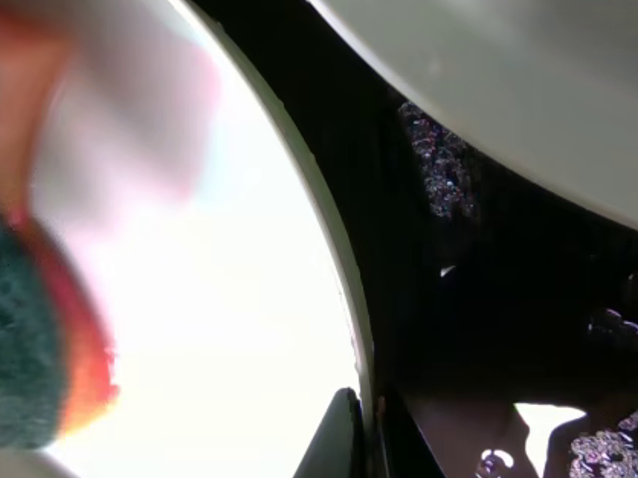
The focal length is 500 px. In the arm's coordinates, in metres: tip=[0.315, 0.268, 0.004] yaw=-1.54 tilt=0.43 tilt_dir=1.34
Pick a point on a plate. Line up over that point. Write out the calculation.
Plate: pixel (183, 206)
Going straight down, the gripper lands at: (372, 399)
Error right in the picture ≈ -0.043 m
Error up in the picture ≈ 0.036 m
Picture right, in the arm's axes = (cos(yaw), sin(yaw)) = (cos(-1.54), sin(-1.54)) = (0.031, -1.000)
Picture up, in the arm's axes = (-sin(yaw), cos(yaw)) = (1.000, 0.031)
Move = error right × picture right + error up × picture up = -0.043 × (0.031, -1.000) + 0.036 × (1.000, 0.031) = (0.035, 0.044) m
Goal = tip + move = (0.315, 0.268) + (0.035, 0.044) = (0.350, 0.312) m
Distance to move = √(0.035² + 0.044²) = 0.056 m
Already lined up (within 0.02 m)? 0.056 ≥ 0.02, so no
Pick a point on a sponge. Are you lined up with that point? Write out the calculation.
Sponge: pixel (11, 361)
Going straight down, the gripper lands at: (372, 399)
Error right in the picture ≈ -0.103 m
Error up in the picture ≈ -0.012 m (measured parallel to the ground, though from here the point appears above the landing spot)
Picture right, in the arm's axes = (cos(yaw), sin(yaw)) = (cos(-1.54), sin(-1.54)) = (0.031, -1.000)
Picture up, in the arm's axes = (-sin(yaw), cos(yaw)) = (1.000, 0.031)
Move = error right × picture right + error up × picture up = -0.103 × (0.031, -1.000) + (-0.012) × (1.000, 0.031) = (-0.015, 0.103) m
Goal = tip + move = (0.315, 0.268) + (-0.015, 0.103) = (0.300, 0.371) m
Distance to move = √((-0.015)² + 0.103²) = 0.104 m
Lined up (within 0.02 m)? 0.104 ≥ 0.02, so no
